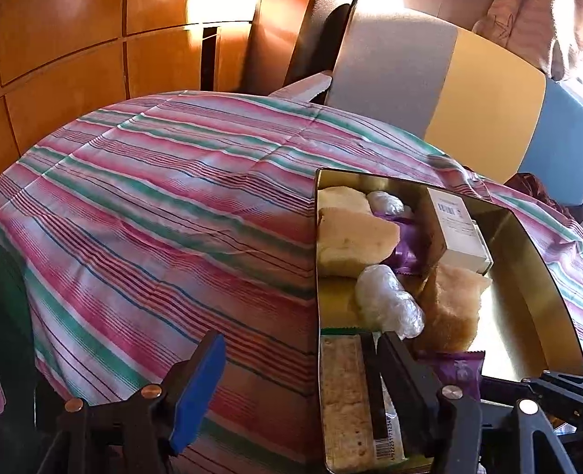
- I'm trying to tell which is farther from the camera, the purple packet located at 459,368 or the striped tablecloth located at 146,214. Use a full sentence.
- In this photo, of the purple packet located at 459,368 and the striped tablecloth located at 146,214, the more distant one is the striped tablecloth.
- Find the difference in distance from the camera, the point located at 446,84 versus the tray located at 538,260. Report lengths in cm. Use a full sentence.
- Subtracting the depth of the tray located at 538,260 from that of the point located at 446,84 gives 50.8 cm.
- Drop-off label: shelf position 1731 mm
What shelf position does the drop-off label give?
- The drop-off label gives a shelf position of 1731 mm.
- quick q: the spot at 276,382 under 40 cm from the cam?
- Yes
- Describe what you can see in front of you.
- A table is covered with a striped cloth, and on it sits an open container holding an assortment of small packets and boxes. Black gripper fingers reach in from the bottom of the view. Wooden furniture stands in the background.
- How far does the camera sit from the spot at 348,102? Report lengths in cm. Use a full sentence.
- The depth of the spot at 348,102 is 91.6 cm.
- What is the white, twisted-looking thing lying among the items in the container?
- It looks like a white wrapped item with a twisted, semi-transparent wrapper.
